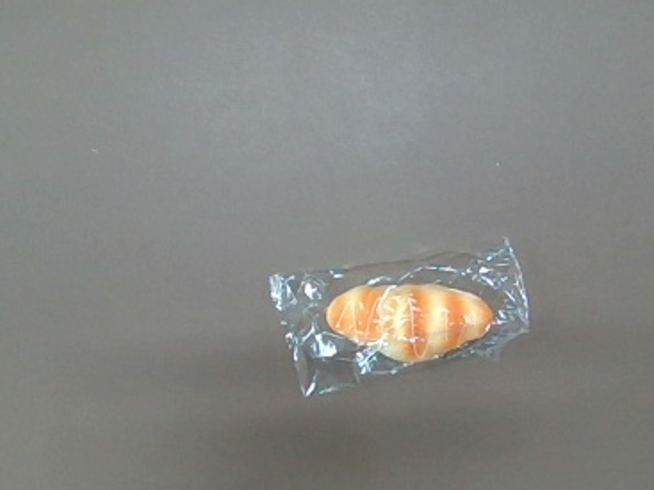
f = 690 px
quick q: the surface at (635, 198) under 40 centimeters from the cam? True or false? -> false
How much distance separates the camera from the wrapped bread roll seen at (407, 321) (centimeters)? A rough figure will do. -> ~55 centimeters
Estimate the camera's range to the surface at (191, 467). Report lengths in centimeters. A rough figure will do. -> ~58 centimeters
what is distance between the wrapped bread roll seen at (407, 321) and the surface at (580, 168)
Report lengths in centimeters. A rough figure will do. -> ~19 centimeters
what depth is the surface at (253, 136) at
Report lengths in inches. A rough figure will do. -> ~22 inches
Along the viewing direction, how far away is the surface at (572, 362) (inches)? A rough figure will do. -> ~22 inches
